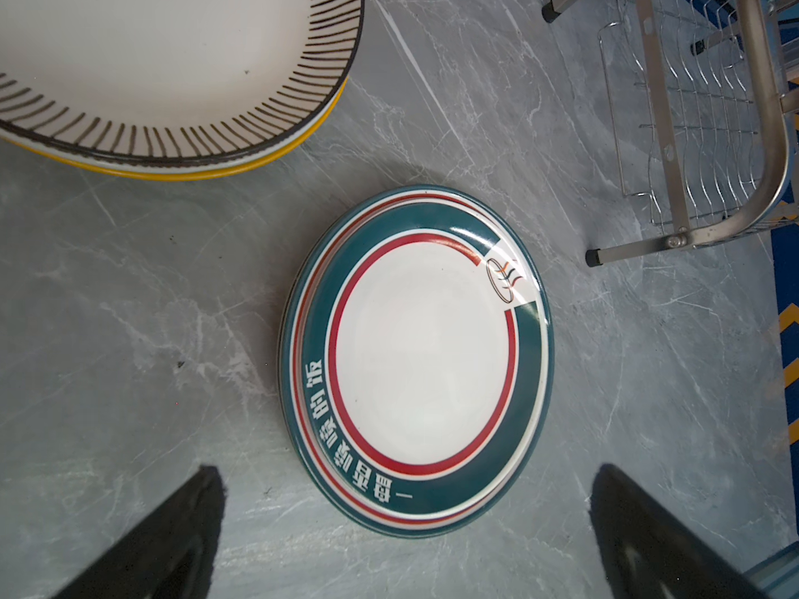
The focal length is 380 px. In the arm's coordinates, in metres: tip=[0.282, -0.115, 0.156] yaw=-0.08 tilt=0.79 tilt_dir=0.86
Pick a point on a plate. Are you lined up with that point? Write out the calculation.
Plate: pixel (418, 327)
Going straight down, the gripper lands at: (299, 410)
Gap right in the image ≈ 0.080 m
Gap up in the image ≈ 0.038 m
Image right, in the arm's axes = (cos(yaw), sin(yaw)) = (cos(-0.08), sin(-0.08)) = (0.997, -0.080)
Image up, in the arm's axes = (-sin(yaw), cos(yaw)) = (0.080, 0.997)
Move = gap right × image right + gap up × image up = 0.080 × (0.997, -0.080) + 0.038 × (0.080, 0.997) = (0.083, 0.031) m
Goal = tip + move = (0.282, -0.115) + (0.083, 0.031) = (0.365, -0.084) m
Distance to move = √(0.083² + 0.031²) = 0.089 m
Lined up (within 0.02 m)? 0.089 ≥ 0.02, so no
